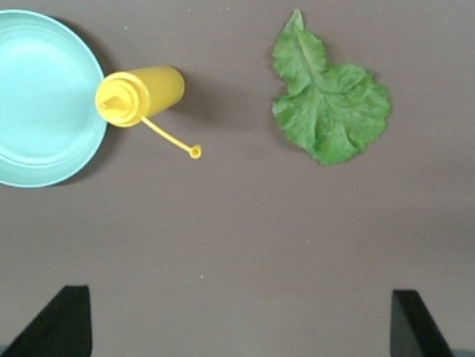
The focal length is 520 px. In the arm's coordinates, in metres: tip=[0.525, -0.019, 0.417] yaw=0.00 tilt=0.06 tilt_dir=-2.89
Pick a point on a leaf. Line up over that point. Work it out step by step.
Leaf: at (333, 112)
Going straight down, the gripper lands at: (285, 120)
Gap right in the picture ≈ 0.053 m
Gap up in the picture ≈ 0.008 m
Picture right, in the arm's axes = (cos(yaw), sin(yaw)) = (cos(0.00), sin(0.00)) = (1.000, 0.000)
Picture up, in the arm's axes = (-sin(yaw), cos(yaw)) = (0.000, 1.000)
Move = gap right · picture right + gap up · picture up = 0.053 · (1.000, 0.000) + 0.008 · (0.000, 1.000) = (0.053, 0.008) m
New position = tip + move = (0.525, -0.019) + (0.053, 0.008) = (0.578, -0.011) m
Length of the move = √(0.053² + 0.008²) = 0.054 m
Lined up already (within 0.02 m)? 0.054 ≥ 0.02, so no
